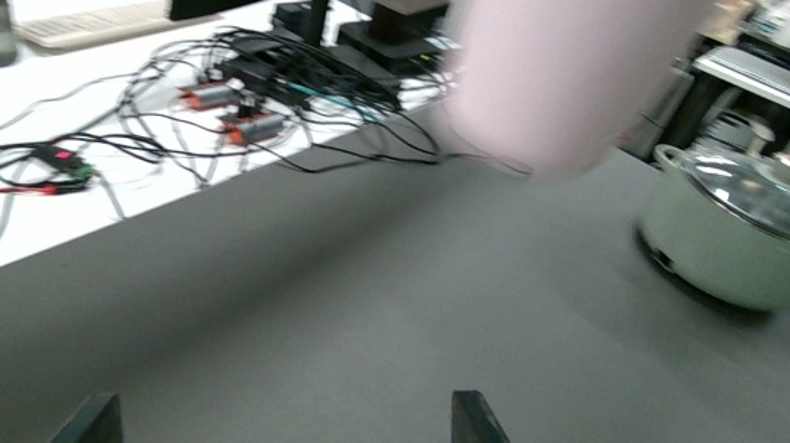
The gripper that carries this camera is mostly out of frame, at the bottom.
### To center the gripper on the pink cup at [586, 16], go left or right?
Looks like right.

